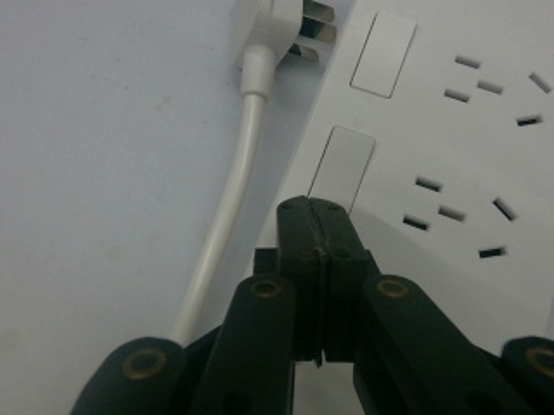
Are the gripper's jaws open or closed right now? The gripper's jaws are closed.
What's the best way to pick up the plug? Grip its white body, not the cord or prongs
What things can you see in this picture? Power strip, plug with cord, black gripper
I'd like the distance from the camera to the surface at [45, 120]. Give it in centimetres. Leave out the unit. 15.3
